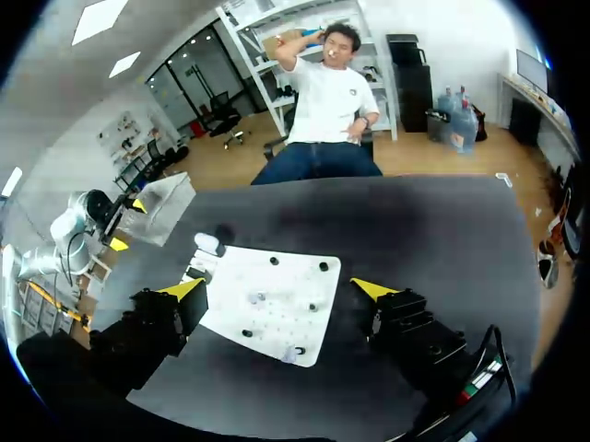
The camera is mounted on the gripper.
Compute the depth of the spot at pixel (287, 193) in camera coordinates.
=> roughly 16 in
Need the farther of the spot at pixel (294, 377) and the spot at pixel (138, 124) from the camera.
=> the spot at pixel (138, 124)
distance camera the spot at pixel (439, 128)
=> roughly 48 in
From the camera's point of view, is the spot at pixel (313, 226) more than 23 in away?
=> nope
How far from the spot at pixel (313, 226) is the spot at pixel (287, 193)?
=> roughly 5 in
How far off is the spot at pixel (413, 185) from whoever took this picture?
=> roughly 12 in
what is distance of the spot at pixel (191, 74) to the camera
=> roughly 108 in
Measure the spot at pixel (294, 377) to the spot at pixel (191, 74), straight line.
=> roughly 170 in
